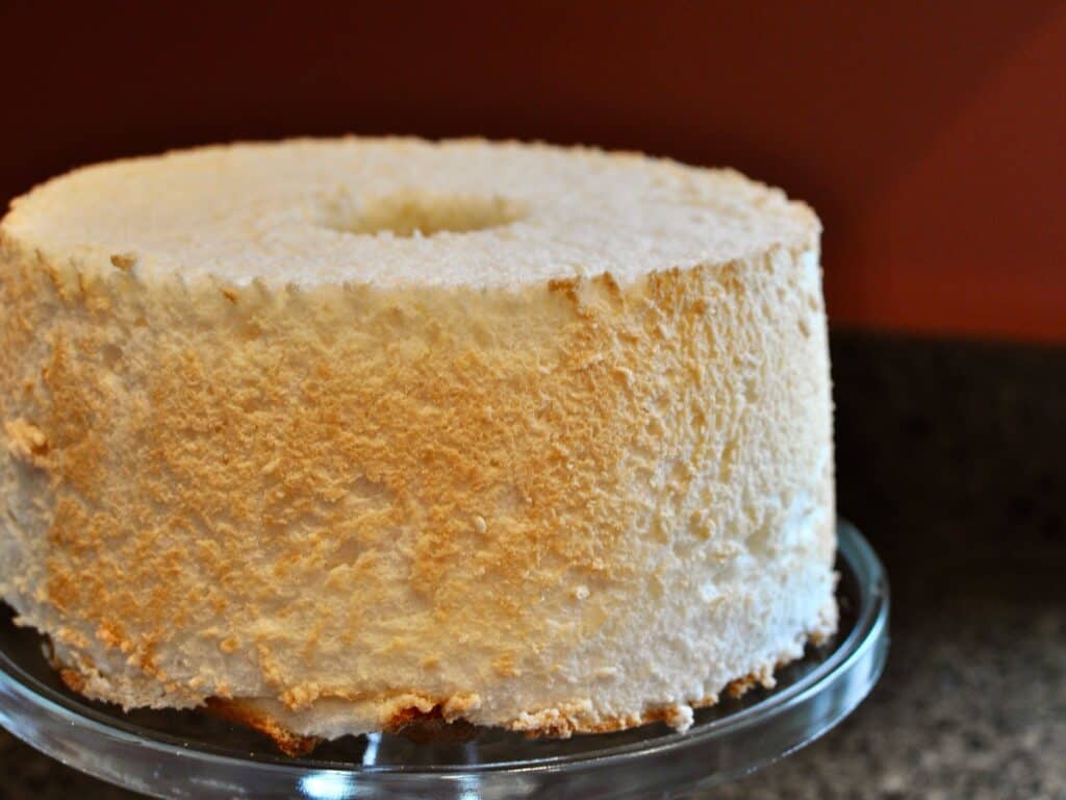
**Question:** Which is nearer to the camera, would you say: the cake center hole or pixel [1047, 223]?
A: the cake center hole
B: pixel [1047, 223]
**Answer:** A: the cake center hole

**Question:** Give me the range from the camera to pixel [101, 593].
A: 388 mm
B: 562 mm
**Answer:** B: 562 mm

**Question:** Estimate the distance between the camera and pixel [331, 642].
A: 543 mm
B: 1029 mm
**Answer:** A: 543 mm

**Question:** Estimate the true distance between the cake center hole at [419, 215] and pixel [149, 277].
A: 133 mm
B: 90 mm
**Answer:** A: 133 mm

**Question:** From this vantage point, how far off is pixel [149, 277]?
A: 546 mm
B: 861 mm
C: 1357 mm
D: 346 mm
**Answer:** A: 546 mm

